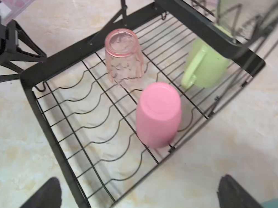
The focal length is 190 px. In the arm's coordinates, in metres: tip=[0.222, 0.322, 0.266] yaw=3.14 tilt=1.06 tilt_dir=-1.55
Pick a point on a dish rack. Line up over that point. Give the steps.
Dish rack: at (76, 52)
Spot straight below the gripper: (143, 206)
Error right in the image ≈ -0.144 m
Error up in the image ≈ 0.272 m
Image right, in the arm's axes = (cos(yaw), sin(yaw)) = (cos(3.14), sin(3.14)) = (-1.000, 0.002)
Image up, in the arm's axes = (-sin(yaw), cos(yaw)) = (-0.002, -1.000)
Move = error right · image right + error up · image up = -0.144 · (-1.000, 0.002) + 0.272 · (-0.002, -1.000) = (0.143, -0.272) m
New position = tip + move = (0.222, 0.322) + (0.143, -0.272) = (0.365, 0.050) m
Distance to move = √(0.143² + (-0.272)²) = 0.307 m
Lined up already (within 0.02 m)? 0.307 ≥ 0.02, so no
